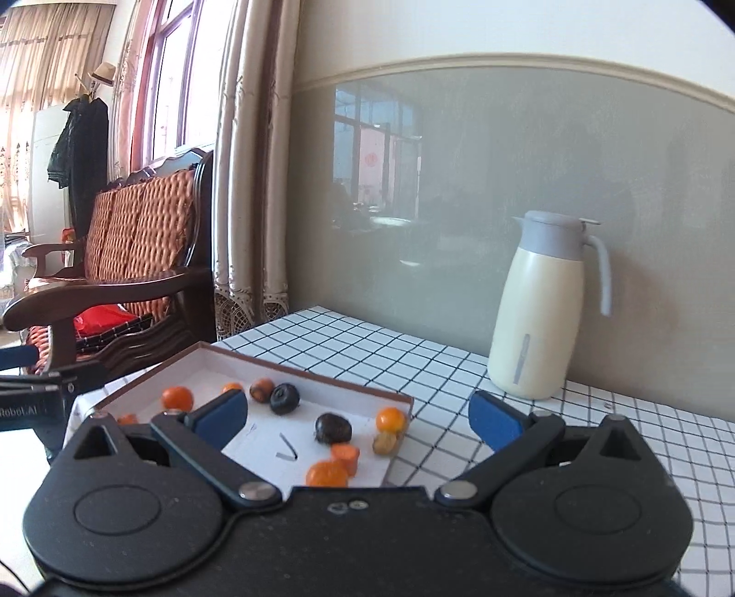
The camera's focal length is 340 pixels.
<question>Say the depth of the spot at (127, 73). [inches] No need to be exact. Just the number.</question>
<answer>50</answer>
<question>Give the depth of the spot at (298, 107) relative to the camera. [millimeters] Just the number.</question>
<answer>747</answer>
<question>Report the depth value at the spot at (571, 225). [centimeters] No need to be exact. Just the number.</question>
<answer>39</answer>
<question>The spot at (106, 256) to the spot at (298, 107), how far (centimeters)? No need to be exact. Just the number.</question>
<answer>125</answer>
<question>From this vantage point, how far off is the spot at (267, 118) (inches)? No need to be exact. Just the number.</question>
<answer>27</answer>
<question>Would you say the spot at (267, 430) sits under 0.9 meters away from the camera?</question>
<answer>yes</answer>
